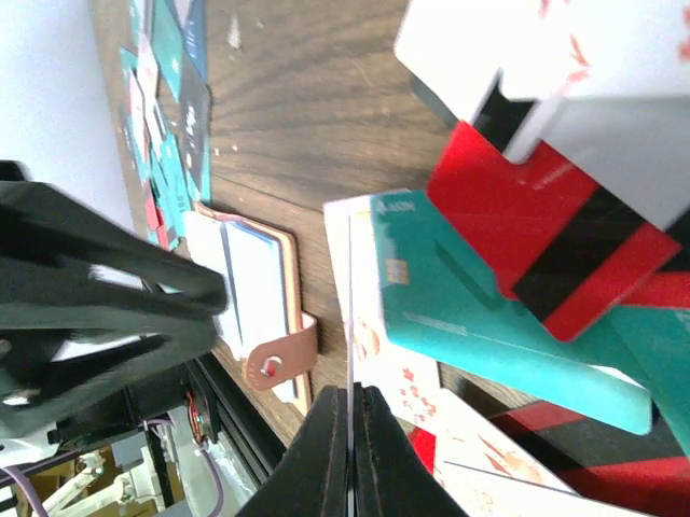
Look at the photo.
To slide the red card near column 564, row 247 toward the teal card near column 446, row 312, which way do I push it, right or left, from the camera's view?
left
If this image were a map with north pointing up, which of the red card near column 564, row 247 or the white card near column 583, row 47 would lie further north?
the white card
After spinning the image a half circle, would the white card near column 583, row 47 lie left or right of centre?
left
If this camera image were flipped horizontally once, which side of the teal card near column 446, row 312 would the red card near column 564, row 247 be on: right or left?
left
